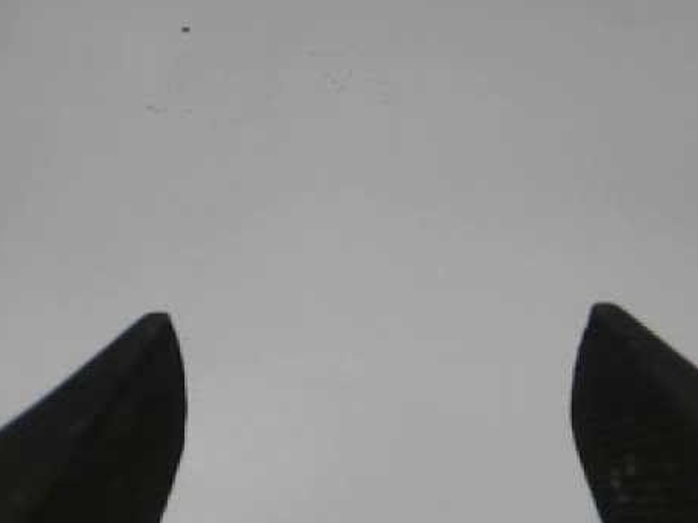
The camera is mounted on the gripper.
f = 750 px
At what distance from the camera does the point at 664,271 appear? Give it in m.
0.361 meters
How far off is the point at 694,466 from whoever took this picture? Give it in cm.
8.4 centimeters
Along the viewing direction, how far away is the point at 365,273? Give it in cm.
36.9 centimeters
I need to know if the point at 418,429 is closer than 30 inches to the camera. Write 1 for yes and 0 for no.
1
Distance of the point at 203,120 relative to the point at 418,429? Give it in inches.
8.4 inches
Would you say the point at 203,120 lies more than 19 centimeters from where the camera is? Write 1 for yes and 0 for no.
1
